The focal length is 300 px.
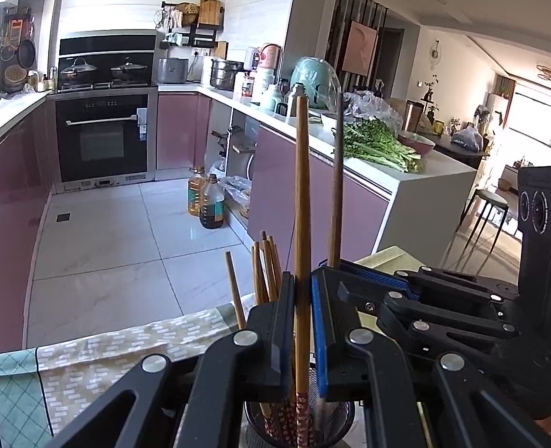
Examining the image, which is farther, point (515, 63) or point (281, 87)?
point (515, 63)

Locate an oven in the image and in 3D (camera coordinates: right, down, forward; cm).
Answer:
(103, 138), at (-130.8, -60.9, 189.5)

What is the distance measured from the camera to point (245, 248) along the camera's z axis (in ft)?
5.73

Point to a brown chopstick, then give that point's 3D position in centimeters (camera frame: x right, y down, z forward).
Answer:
(301, 201), at (1.0, -0.9, 11.6)

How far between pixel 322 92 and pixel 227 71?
75.0 cm

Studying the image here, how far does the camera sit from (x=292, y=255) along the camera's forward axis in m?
1.29

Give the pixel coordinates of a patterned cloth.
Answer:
[96,370]

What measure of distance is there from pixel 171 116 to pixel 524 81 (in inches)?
283.04

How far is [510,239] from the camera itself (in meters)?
2.79

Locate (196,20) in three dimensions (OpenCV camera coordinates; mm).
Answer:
(-758, -1804, 2161)

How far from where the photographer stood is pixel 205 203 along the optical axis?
1816 millimetres

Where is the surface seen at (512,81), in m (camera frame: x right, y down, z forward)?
(5.418, -3.232, 4.613)

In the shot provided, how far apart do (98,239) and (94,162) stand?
752mm

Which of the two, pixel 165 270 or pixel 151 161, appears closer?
pixel 165 270

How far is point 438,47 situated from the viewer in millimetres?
3732

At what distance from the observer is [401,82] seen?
12.689 feet

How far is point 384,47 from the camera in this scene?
356.6 cm

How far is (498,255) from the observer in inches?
95.18

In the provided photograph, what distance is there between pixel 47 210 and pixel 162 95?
120.5 cm
